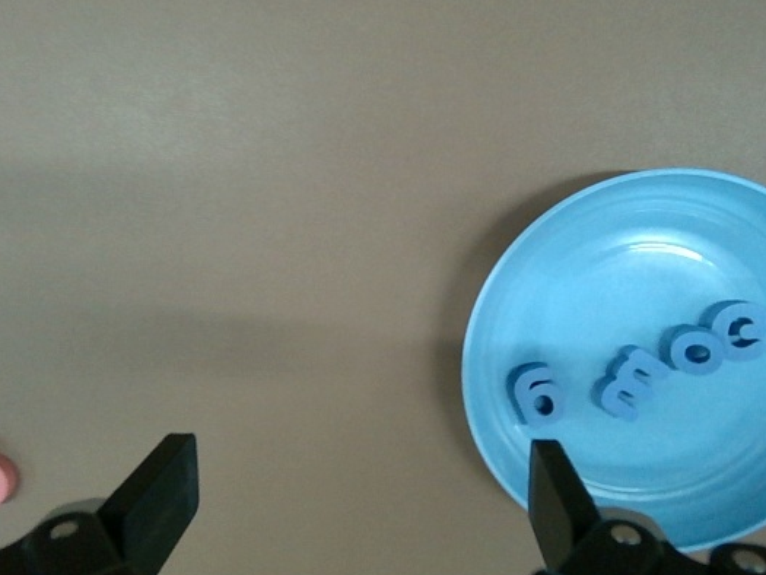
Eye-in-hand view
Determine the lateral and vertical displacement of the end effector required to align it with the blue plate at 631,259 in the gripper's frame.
You'd move 12.9 cm right and 4.7 cm up.

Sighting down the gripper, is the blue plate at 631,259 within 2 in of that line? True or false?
false

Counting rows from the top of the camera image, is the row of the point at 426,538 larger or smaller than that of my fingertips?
The row number is larger for the point at 426,538.

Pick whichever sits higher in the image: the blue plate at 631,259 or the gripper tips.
The blue plate at 631,259 is higher in the image.

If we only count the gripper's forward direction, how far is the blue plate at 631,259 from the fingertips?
About 13.2 cm along the axis.

